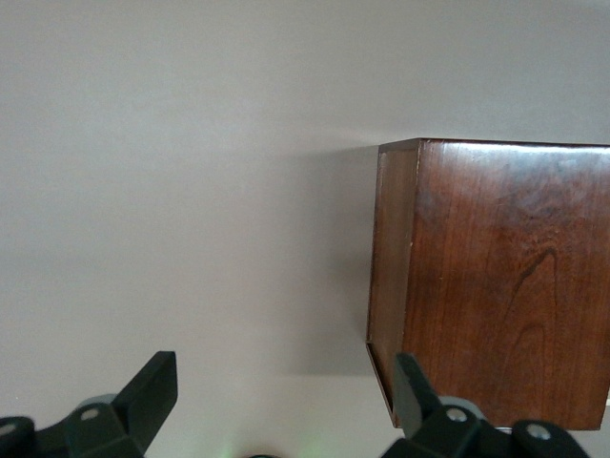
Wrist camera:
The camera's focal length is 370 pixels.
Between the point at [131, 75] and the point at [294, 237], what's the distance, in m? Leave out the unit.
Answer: 0.361
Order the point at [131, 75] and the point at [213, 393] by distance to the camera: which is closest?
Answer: point at [131, 75]
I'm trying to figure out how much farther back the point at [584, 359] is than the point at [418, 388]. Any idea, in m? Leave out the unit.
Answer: 0.316
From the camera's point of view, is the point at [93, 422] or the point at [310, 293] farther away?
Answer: point at [310, 293]
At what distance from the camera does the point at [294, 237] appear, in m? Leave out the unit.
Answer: 0.623
